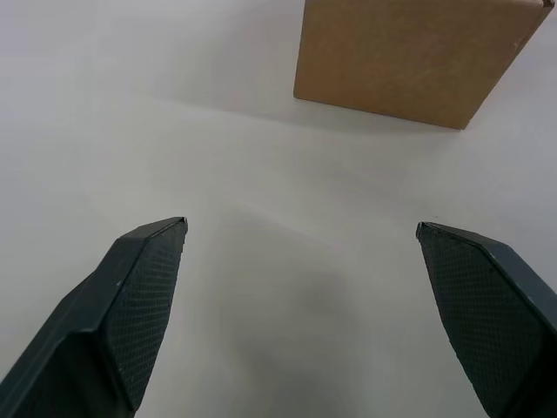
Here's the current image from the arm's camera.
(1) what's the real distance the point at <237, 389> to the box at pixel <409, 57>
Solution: about 14.0 cm
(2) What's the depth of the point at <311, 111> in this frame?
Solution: about 16.8 cm
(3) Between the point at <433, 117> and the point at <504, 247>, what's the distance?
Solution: about 10.9 cm
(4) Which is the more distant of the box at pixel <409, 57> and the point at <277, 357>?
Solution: the box at pixel <409, 57>
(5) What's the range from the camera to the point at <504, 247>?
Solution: about 7.2 cm
